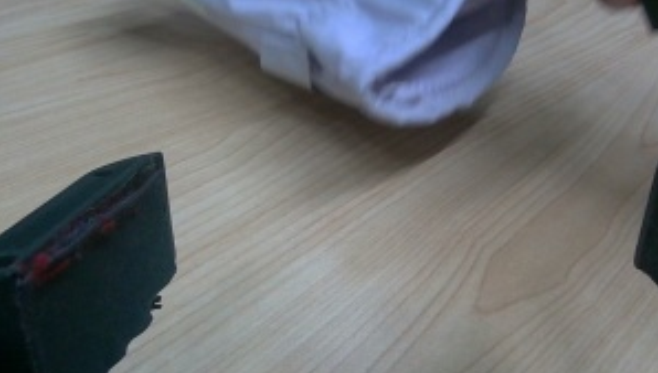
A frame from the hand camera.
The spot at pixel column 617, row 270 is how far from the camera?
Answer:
15.8 cm, roughly.
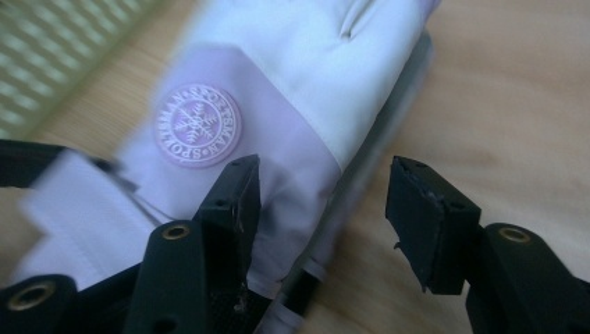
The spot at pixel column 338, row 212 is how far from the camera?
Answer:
14.7 cm, roughly.
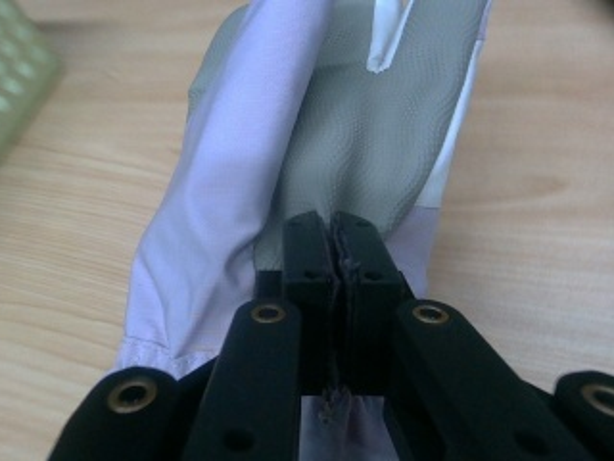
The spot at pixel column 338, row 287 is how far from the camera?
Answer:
8.5 cm, roughly.
